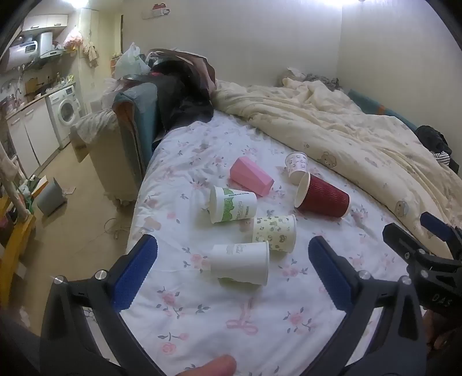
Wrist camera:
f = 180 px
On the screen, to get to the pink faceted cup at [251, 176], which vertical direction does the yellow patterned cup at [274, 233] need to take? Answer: up
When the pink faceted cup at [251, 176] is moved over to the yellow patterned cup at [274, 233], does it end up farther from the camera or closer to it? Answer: closer
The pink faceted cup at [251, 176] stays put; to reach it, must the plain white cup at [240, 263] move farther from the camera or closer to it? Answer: farther
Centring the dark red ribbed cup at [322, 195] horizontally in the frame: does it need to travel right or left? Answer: left
